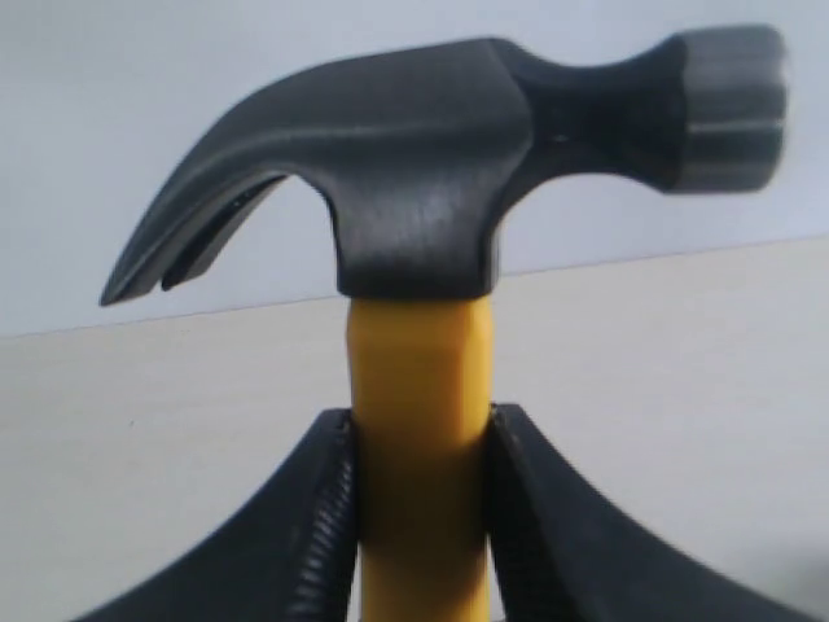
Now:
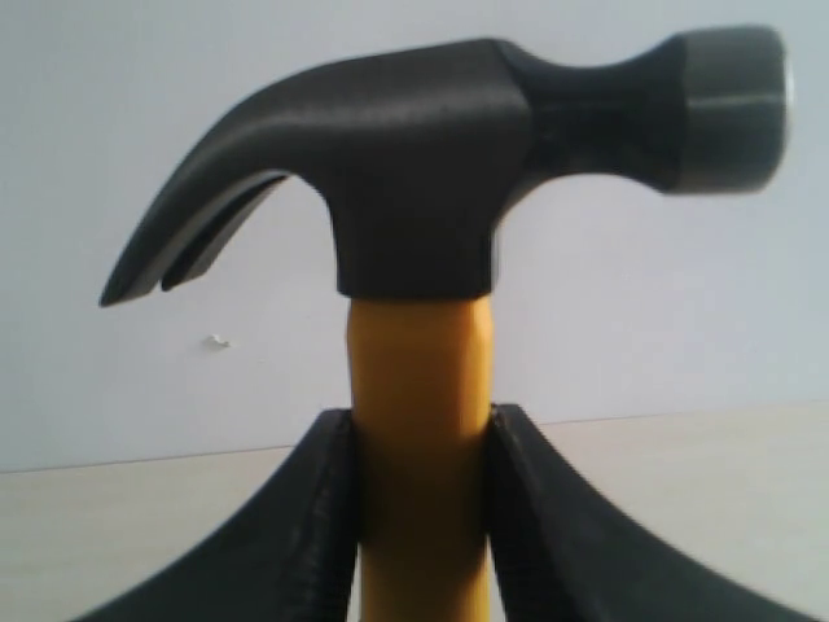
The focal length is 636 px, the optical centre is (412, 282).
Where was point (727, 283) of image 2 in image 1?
out of view
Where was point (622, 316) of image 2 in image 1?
out of view
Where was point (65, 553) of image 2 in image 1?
[255, 387]
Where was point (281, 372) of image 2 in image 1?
hidden
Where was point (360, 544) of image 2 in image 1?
on the gripper
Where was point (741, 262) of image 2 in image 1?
out of view
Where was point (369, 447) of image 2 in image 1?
on the gripper
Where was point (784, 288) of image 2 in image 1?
out of view
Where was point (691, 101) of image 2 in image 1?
moved
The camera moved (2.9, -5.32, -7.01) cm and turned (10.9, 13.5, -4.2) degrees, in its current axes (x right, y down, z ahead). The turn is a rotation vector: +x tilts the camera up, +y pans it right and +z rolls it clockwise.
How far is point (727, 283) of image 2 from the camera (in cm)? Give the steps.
In image 1: out of view, so can't triangulate
Depth ≈ 62.2 cm
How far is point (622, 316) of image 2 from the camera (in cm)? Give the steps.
In image 1: out of view, so can't triangulate
Depth ≈ 61.4 cm
